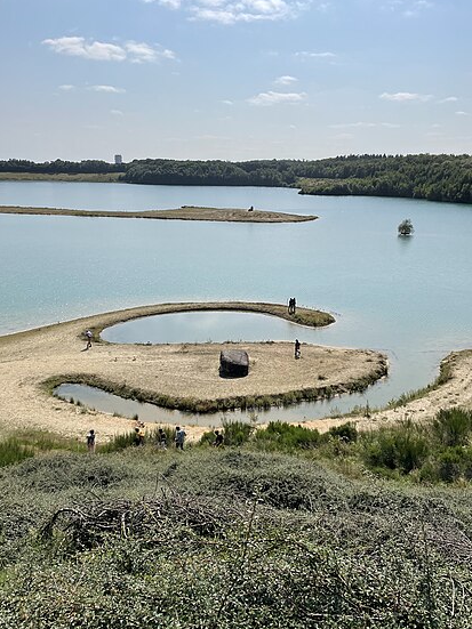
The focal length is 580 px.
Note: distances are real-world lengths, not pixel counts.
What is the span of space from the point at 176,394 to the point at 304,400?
5.16 meters

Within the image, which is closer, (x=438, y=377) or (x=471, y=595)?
(x=471, y=595)

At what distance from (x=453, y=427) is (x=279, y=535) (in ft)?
42.7

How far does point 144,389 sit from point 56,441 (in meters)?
5.87

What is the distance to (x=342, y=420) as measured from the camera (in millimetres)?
20976

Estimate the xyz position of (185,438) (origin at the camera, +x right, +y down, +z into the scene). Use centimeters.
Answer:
(-159, 395, 1848)

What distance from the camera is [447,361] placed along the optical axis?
27.9m

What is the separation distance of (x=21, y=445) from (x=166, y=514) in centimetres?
1051

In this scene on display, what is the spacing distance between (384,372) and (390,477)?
42.3ft

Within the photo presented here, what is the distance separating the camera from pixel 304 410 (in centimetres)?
2281

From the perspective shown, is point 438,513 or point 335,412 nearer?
point 438,513

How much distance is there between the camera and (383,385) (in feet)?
83.7

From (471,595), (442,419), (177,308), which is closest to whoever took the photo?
(471,595)

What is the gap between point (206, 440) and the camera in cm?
1792

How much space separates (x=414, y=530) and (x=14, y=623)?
16.3 feet

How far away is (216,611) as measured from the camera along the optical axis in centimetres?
524

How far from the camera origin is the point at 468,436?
18.0m

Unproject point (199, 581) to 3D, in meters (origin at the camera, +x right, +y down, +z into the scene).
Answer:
(-0.35, 2.55, 5.55)

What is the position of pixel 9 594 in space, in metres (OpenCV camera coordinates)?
(-2.22, 2.75, 5.73)

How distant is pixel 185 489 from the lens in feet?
34.6

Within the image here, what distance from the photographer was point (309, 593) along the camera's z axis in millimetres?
5638

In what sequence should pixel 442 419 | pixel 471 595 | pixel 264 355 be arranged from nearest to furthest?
pixel 471 595
pixel 442 419
pixel 264 355
